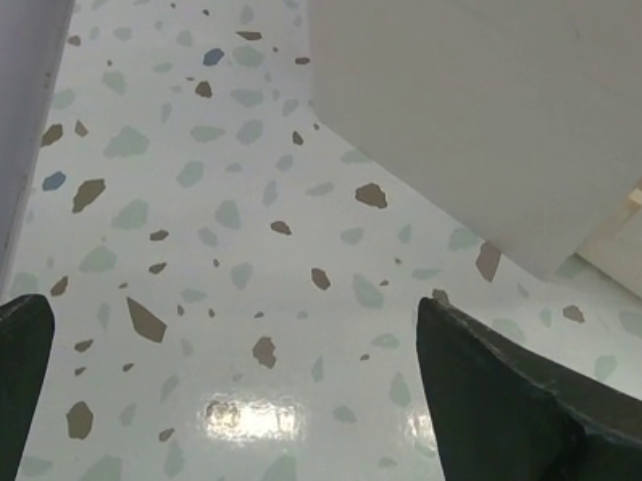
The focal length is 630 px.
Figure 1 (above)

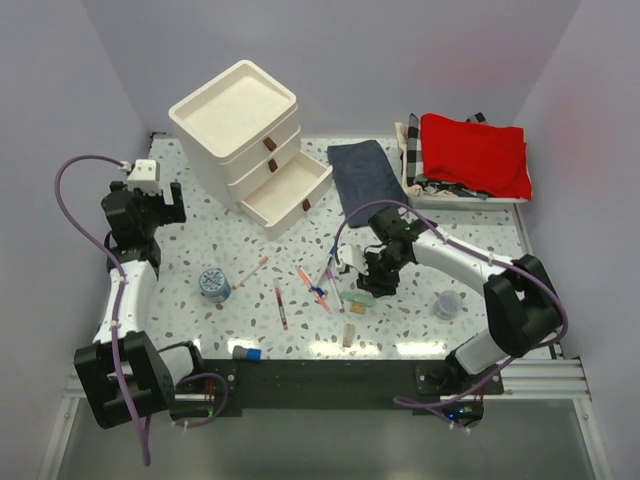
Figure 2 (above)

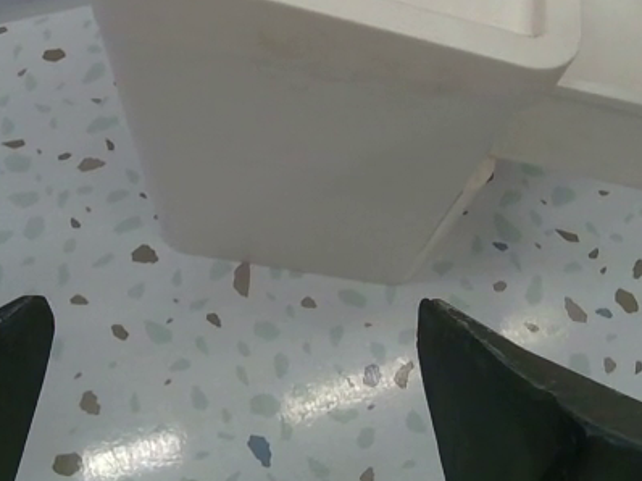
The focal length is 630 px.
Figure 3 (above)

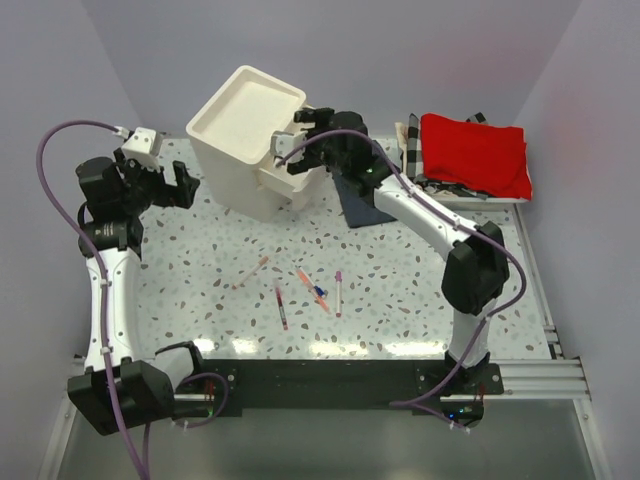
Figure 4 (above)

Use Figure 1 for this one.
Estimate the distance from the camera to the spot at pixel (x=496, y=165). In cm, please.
Around 29.6 centimeters
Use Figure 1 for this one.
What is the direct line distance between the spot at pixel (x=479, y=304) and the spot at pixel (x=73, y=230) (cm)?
Around 23.6 centimeters
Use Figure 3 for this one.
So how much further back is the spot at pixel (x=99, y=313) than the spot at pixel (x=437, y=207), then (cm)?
Around 9.0 centimeters
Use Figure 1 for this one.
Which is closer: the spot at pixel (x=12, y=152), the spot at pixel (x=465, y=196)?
The spot at pixel (x=465, y=196)
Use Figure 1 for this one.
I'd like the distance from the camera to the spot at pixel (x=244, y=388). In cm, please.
Around 33.0 centimeters
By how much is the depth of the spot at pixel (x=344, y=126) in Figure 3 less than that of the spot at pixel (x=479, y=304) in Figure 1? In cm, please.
6.4 centimeters
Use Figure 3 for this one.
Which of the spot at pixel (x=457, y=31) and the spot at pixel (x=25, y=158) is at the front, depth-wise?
The spot at pixel (x=457, y=31)
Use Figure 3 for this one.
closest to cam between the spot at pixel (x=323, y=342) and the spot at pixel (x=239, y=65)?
The spot at pixel (x=239, y=65)
